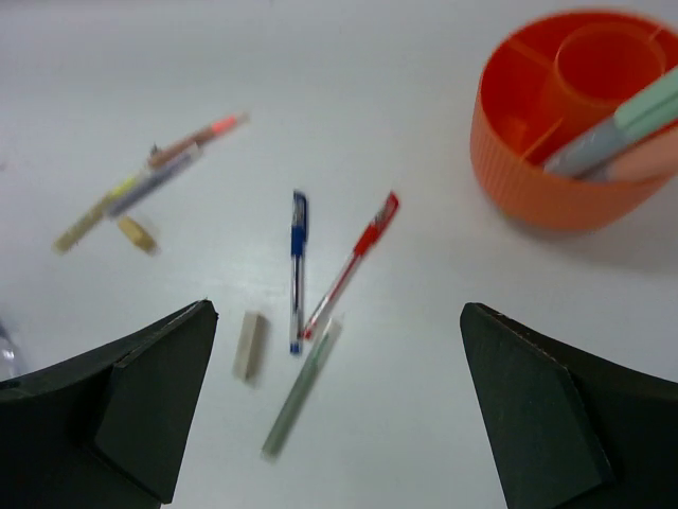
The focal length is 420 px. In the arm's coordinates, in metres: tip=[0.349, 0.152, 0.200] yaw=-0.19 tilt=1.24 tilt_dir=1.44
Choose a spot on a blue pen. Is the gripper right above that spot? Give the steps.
Blue pen: pixel (300, 222)
Where the gripper would land: (380, 370)
Error right in the picture ≈ -0.070 m
Error up in the picture ≈ 0.134 m
Picture right, in the arm's axes = (cos(yaw), sin(yaw)) = (cos(-0.19), sin(-0.19)) = (0.982, -0.189)
Picture up, in the arm's axes = (-sin(yaw), cos(yaw)) = (0.189, 0.982)
Move = error right × picture right + error up × picture up = -0.070 × (0.982, -0.189) + 0.134 × (0.189, 0.982) = (-0.043, 0.145) m
Target = tip + move = (0.349, 0.152) + (-0.043, 0.145) = (0.306, 0.297) m
Distance to move = √((-0.043)² + 0.145²) = 0.151 m
Lined up (within 0.02 m)? 0.151 ≥ 0.02, so no
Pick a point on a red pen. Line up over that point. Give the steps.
Red pen: pixel (382, 220)
Where the gripper would land: (380, 370)
Error right in the picture ≈ 0.007 m
Error up in the picture ≈ 0.132 m
Picture right, in the arm's axes = (cos(yaw), sin(yaw)) = (cos(-0.19), sin(-0.19)) = (0.982, -0.189)
Picture up, in the arm's axes = (-sin(yaw), cos(yaw)) = (0.189, 0.982)
Move = error right × picture right + error up × picture up = 0.007 × (0.982, -0.189) + 0.132 × (0.189, 0.982) = (0.032, 0.128) m
Target = tip + move = (0.349, 0.152) + (0.032, 0.128) = (0.381, 0.280) m
Distance to move = √(0.032² + 0.128²) = 0.132 m
Lined up before the move (within 0.02 m)? 0.132 ≥ 0.02, so no
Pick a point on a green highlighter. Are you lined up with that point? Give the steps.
Green highlighter: pixel (650, 110)
Where the gripper would land: (380, 370)
Error right in the picture ≈ 0.162 m
Error up in the picture ≈ 0.118 m
Picture right, in the arm's axes = (cos(yaw), sin(yaw)) = (cos(-0.19), sin(-0.19)) = (0.982, -0.189)
Picture up, in the arm's axes = (-sin(yaw), cos(yaw)) = (0.189, 0.982)
Move = error right × picture right + error up × picture up = 0.162 × (0.982, -0.189) + 0.118 × (0.189, 0.982) = (0.181, 0.085) m
Target = tip + move = (0.349, 0.152) + (0.181, 0.085) = (0.530, 0.237) m
Distance to move = √(0.181² + 0.085²) = 0.200 m
Lined up (within 0.02 m)? 0.200 ≥ 0.02, so no
